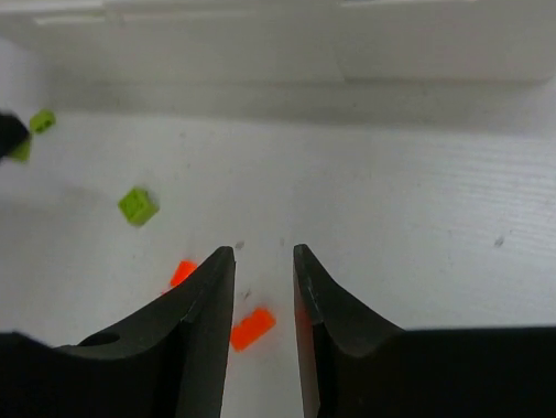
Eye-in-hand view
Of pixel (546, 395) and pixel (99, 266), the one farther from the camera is pixel (99, 266).
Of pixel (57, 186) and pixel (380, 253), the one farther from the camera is pixel (57, 186).
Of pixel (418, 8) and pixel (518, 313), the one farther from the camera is pixel (518, 313).
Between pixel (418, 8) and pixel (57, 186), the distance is 9.7 inches.
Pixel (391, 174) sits 8.6 inches from the camera.
